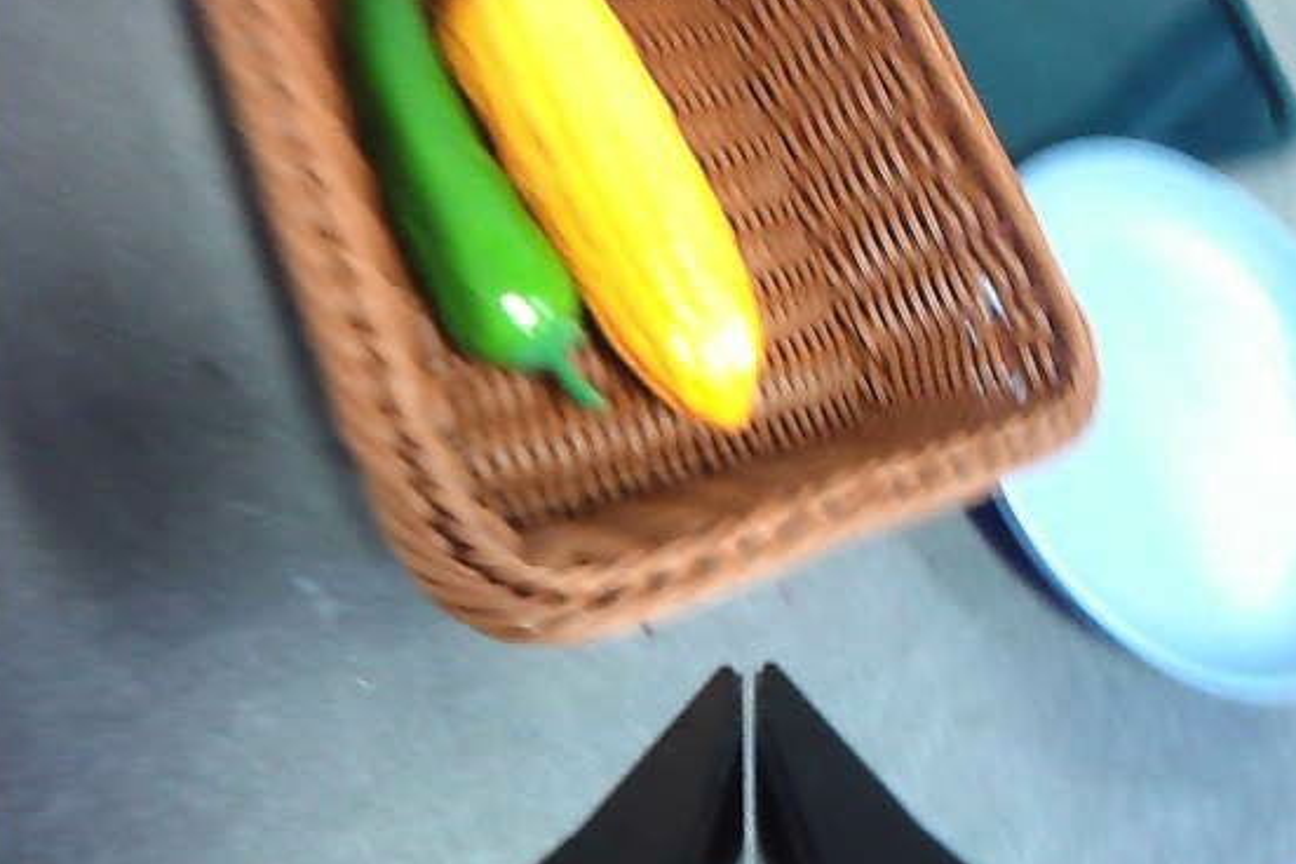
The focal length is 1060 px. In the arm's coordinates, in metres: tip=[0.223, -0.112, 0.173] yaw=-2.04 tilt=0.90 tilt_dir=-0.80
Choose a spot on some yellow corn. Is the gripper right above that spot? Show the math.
Yellow corn: at (562, 90)
Going straight down, the gripper lands at: (505, 848)
Gap right in the image ≈ -0.015 m, after correcting for the viewing angle (in raw pixels, the point is right of the landing spot)
Gap up in the image ≈ 0.173 m
Image right, in the arm's axes = (cos(yaw), sin(yaw)) = (cos(-2.04), sin(-2.04)) = (-0.452, -0.892)
Image up, in the arm's axes = (-sin(yaw), cos(yaw)) = (0.892, -0.452)
Move = gap right × image right + gap up × image up = -0.015 × (-0.452, -0.892) + 0.173 × (0.892, -0.452) = (0.161, -0.065) m
Target = tip + move = (0.223, -0.112) + (0.161, -0.065) = (0.384, -0.177) m
Length of the move = √(0.161² + (-0.065)²) = 0.174 m
Lined up (within 0.02 m)? 0.174 ≥ 0.02, so no
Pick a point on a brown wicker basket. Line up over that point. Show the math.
Brown wicker basket: at (933, 365)
Going straight down, the gripper lands at: (505, 848)
Gap right in the image ≈ 0.111 m
Gap up in the image ≈ 0.138 m
Image right, in the arm's axes = (cos(yaw), sin(yaw)) = (cos(-2.04), sin(-2.04)) = (-0.452, -0.892)
Image up, in the arm's axes = (-sin(yaw), cos(yaw)) = (0.892, -0.452)
Move = gap right × image right + gap up × image up = 0.111 × (-0.452, -0.892) + 0.138 × (0.892, -0.452) = (0.073, -0.161) m
Target = tip + move = (0.223, -0.112) + (0.073, -0.161) = (0.296, -0.273) m
Length of the move = √(0.073² + (-0.161)²) = 0.177 m
Lined up to begin with (within 0.02 m)? 0.177 ≥ 0.02, so no
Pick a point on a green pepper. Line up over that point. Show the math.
Green pepper: at (501, 285)
Going straight down, the gripper lands at: (505, 848)
Gap right in the image ≈ -0.022 m
Gap up in the image ≈ 0.123 m
Image right, in the arm's axes = (cos(yaw), sin(yaw)) = (cos(-2.04), sin(-2.04)) = (-0.452, -0.892)
Image up, in the arm's axes = (-sin(yaw), cos(yaw)) = (0.892, -0.452)
Move = gap right × image right + gap up × image up = -0.022 × (-0.452, -0.892) + 0.123 × (0.892, -0.452) = (0.120, -0.036) m
Target = tip + move = (0.223, -0.112) + (0.120, -0.036) = (0.343, -0.148) m
Length of the move = √(0.120² + (-0.036)²) = 0.125 m
Lined up to begin with (within 0.02 m)? 0.125 ≥ 0.02, so no
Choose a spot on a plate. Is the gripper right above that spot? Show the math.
Plate: at (1226, 520)
Going straight down, the gripper lands at: (505, 848)
Gap right in the image ≈ 0.252 m
Gap up in the image ≈ 0.121 m
Image right, in the arm's axes = (cos(yaw), sin(yaw)) = (cos(-2.04), sin(-2.04)) = (-0.452, -0.892)
Image up, in the arm's axes = (-sin(yaw), cos(yaw)) = (0.892, -0.452)
Move = gap right × image right + gap up × image up = 0.252 × (-0.452, -0.892) + 0.121 × (0.892, -0.452) = (-0.006, -0.279) m
Target = tip + move = (0.223, -0.112) + (-0.006, -0.279) = (0.217, -0.391) m
Length of the move = √((-0.006)² + (-0.279)²) = 0.279 m
Lined up (within 0.02 m)? 0.279 ≥ 0.02, so no
